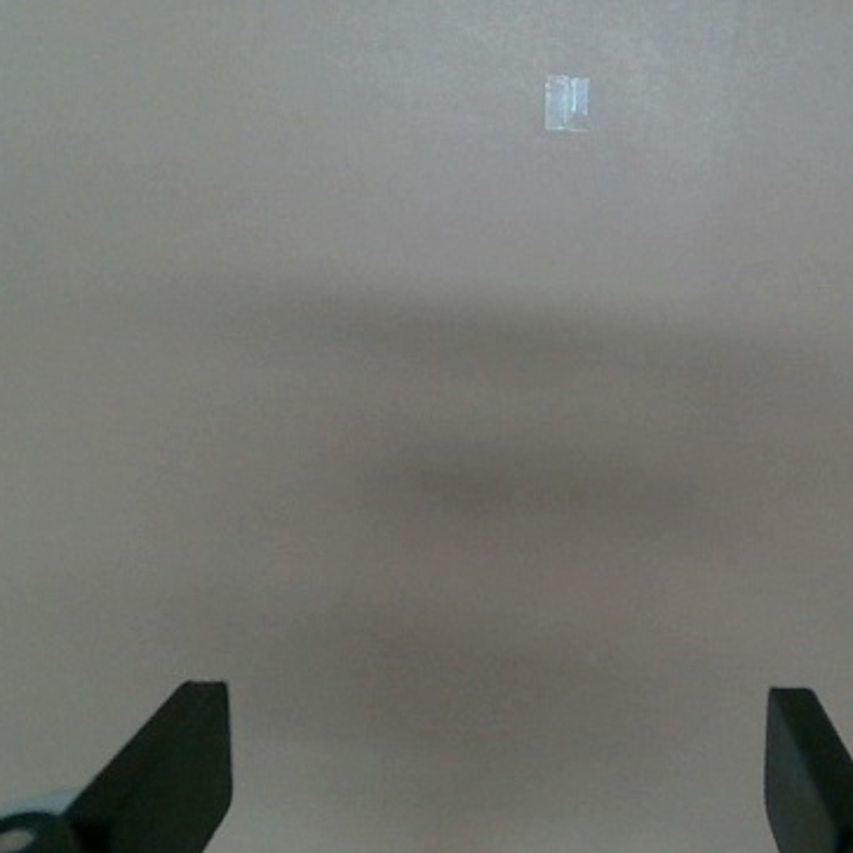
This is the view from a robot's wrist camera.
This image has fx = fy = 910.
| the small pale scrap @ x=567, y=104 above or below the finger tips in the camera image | above |
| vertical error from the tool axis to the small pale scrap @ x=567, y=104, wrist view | up: 0.175 m |
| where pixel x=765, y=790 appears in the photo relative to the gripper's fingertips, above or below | below |
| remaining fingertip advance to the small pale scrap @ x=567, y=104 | 0.365 m |
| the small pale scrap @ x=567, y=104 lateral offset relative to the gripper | right: 0.014 m |
